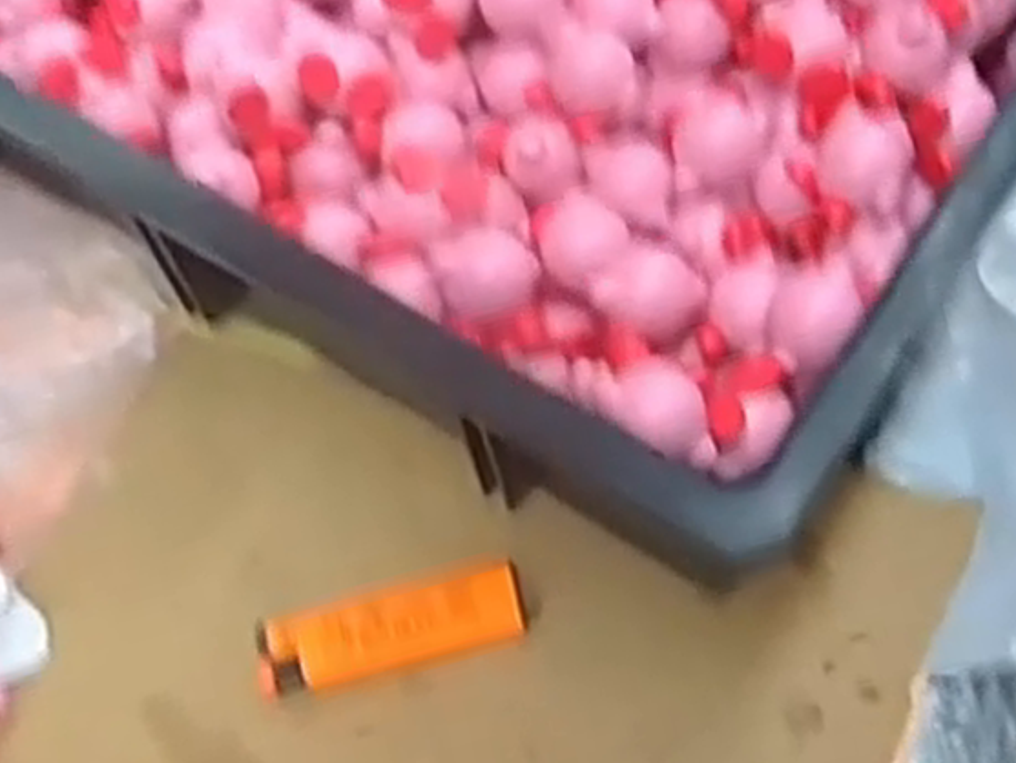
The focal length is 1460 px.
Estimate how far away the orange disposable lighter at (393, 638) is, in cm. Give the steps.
Edges: (260, 667), (524, 595)
True span ≈ 8.3 cm
Span in pixels = √((524 − 260)² + (667 − 595)²) = 274 px
Distance from the camera = focal length × true span ÷ span in pixels = 1460 × 8.3 ÷ 274 = 44.2 cm
